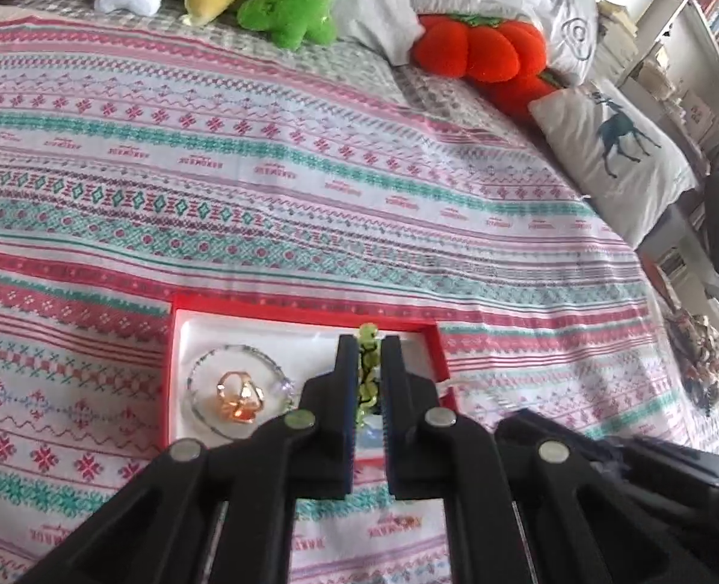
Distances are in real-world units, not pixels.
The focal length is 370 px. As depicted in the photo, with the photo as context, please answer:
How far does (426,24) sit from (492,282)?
628 millimetres

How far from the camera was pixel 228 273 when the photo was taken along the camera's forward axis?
25.9cm

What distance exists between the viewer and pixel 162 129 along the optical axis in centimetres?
29.0

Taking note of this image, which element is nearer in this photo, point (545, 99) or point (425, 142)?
point (425, 142)

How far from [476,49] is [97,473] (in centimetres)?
86.1

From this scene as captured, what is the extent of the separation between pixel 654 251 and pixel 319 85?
2.872 ft

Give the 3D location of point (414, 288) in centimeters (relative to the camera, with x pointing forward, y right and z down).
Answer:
(33.4, 4.9, -0.3)

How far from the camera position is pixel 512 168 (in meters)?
0.47

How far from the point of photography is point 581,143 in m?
0.65

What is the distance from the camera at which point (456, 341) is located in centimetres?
32.7

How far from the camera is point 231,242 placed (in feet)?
0.87

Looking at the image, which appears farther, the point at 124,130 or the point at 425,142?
the point at 425,142

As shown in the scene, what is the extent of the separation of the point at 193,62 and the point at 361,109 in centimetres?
20.9

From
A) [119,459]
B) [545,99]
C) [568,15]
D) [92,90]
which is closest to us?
[119,459]

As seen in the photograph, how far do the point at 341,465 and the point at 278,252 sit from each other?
0.738 feet

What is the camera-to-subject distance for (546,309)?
0.42 metres

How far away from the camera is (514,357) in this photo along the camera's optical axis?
0.35 meters

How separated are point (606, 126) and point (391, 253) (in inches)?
26.43

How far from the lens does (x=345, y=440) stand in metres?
0.08

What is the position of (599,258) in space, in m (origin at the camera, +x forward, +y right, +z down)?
(0.461, 0.352, -0.041)

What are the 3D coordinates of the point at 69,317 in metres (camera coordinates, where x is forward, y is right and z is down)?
(0.186, -0.188, 0.022)

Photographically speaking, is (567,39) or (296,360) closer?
(296,360)

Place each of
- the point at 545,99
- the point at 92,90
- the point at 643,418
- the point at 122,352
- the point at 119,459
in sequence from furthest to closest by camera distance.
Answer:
the point at 545,99 > the point at 643,418 > the point at 92,90 > the point at 122,352 > the point at 119,459
